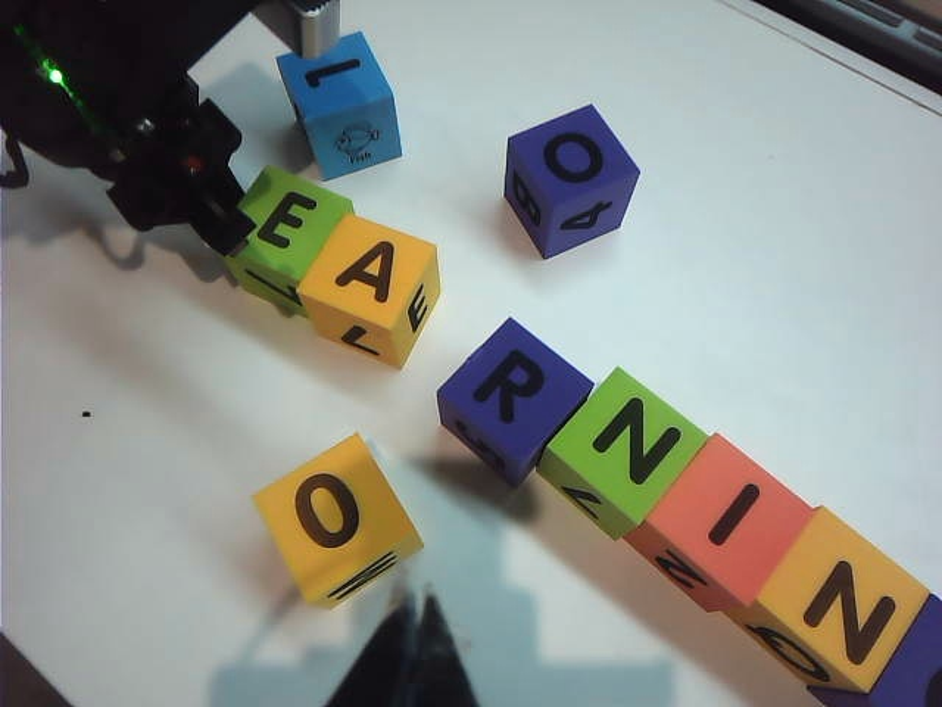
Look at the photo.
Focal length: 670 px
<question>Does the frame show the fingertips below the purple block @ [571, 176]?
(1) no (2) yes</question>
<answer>2</answer>
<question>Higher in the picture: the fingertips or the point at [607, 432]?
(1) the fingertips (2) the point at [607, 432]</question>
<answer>2</answer>
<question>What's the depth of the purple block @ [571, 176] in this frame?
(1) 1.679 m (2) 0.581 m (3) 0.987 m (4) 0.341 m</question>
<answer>4</answer>
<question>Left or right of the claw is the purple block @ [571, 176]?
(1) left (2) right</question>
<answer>2</answer>
